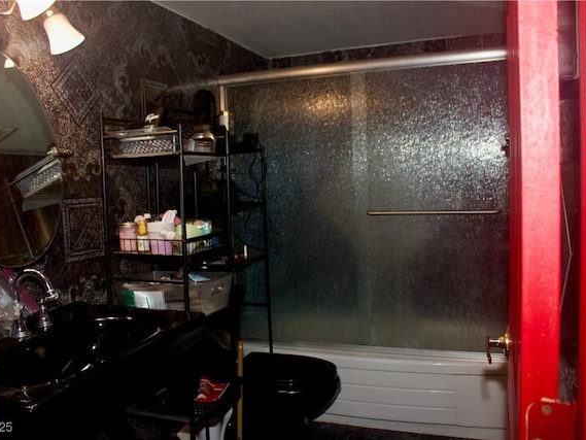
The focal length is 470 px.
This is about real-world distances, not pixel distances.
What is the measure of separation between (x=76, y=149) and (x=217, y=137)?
2.05 ft

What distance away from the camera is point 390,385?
2.42 meters

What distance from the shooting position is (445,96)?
93.3 inches

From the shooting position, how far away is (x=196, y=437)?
1844mm

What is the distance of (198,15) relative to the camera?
2.41m

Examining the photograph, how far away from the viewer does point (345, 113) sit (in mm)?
2514

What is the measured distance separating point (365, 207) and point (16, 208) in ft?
5.38

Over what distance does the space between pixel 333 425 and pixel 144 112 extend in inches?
72.4

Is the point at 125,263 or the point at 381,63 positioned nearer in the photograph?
the point at 125,263

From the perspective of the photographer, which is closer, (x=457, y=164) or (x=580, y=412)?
(x=580, y=412)

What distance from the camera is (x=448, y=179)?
239 cm

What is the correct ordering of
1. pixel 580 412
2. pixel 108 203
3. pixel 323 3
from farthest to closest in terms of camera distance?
pixel 323 3, pixel 108 203, pixel 580 412

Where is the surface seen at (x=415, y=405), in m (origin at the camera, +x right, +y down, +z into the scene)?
(0.62, 0.93, 2.39)

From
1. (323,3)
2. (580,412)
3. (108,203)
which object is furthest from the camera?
(323,3)

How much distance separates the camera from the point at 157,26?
2186 millimetres

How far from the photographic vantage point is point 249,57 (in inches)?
122

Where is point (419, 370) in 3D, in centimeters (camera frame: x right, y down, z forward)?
(63, 75, 237)

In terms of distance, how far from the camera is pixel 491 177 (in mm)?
2339

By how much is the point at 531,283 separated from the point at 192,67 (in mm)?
2229

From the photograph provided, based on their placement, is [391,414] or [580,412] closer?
[580,412]

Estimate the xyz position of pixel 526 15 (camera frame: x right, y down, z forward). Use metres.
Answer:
(0.28, -0.24, 0.57)

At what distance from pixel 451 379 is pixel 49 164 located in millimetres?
2017

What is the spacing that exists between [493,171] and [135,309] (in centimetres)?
178
